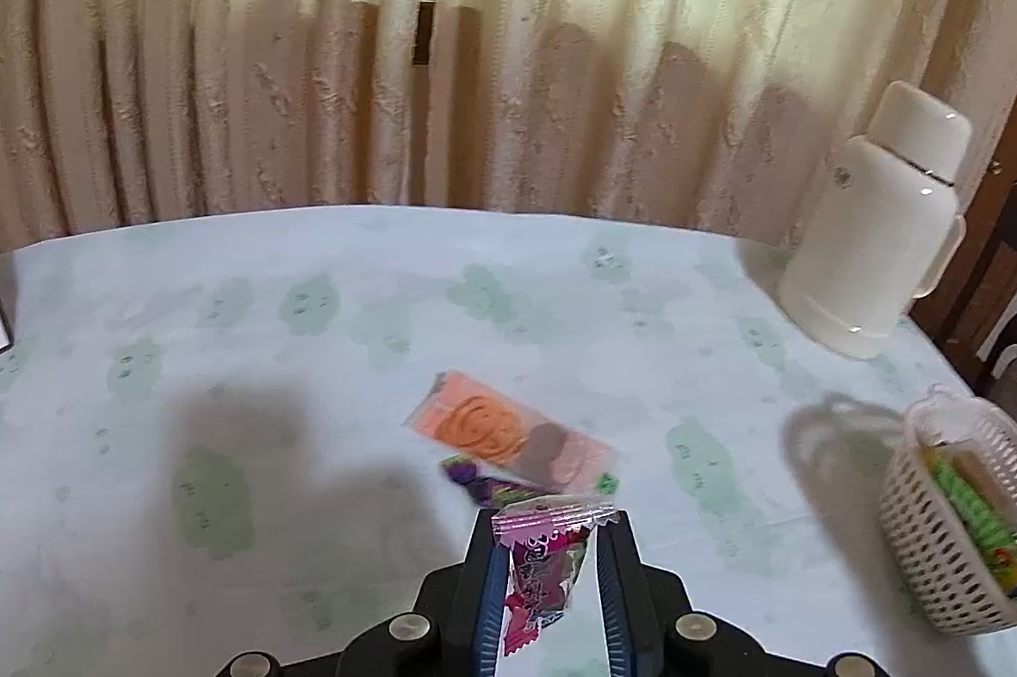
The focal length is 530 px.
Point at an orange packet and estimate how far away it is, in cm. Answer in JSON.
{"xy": [463, 414], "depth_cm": 28.7}
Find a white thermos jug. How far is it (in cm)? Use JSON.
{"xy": [880, 239], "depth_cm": 36.6}
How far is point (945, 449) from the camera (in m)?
0.28
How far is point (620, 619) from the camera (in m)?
0.08
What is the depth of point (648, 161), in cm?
94.2
